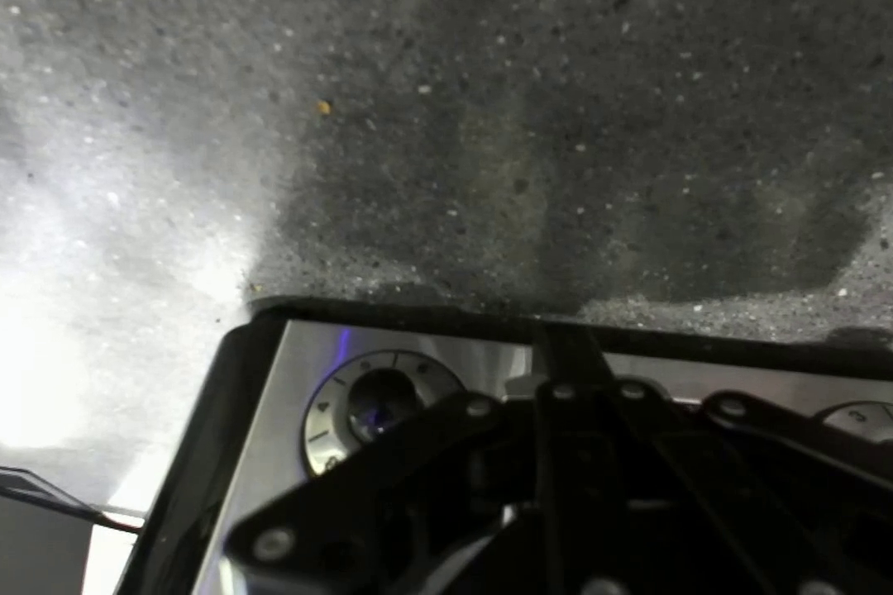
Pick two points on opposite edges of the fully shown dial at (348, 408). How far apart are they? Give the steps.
Actual size ≈ 4.4 cm
Edge pixels: (302, 436), (432, 358)
Size in the image = sqrt((432 - 302)^2 + (436 - 358)^2) = 152 px
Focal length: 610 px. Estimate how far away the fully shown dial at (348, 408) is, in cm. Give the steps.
Distance = focal length * actual size / size in the image = 610 * 4.4 / 152 = 17.7 cm
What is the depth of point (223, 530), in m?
0.163
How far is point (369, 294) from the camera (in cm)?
20.9
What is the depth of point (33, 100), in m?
0.157
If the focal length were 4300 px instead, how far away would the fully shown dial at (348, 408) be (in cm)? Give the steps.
Distance = focal length * actual size / size in the image = 4300 * 4.4 / 152 = 124.5 cm
